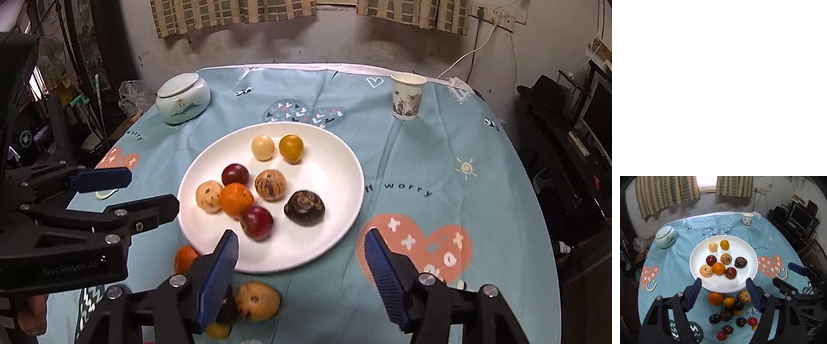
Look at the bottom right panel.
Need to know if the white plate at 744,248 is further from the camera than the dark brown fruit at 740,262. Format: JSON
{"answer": true}

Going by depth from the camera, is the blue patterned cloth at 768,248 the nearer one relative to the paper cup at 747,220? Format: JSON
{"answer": true}

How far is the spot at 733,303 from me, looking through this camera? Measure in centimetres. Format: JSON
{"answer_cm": 20.0}

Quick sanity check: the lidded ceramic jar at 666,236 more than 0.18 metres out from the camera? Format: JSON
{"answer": true}

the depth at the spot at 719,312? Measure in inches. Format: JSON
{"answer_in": 8.0}

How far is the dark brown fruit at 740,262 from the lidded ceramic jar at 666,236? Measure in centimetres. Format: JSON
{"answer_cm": 36.9}

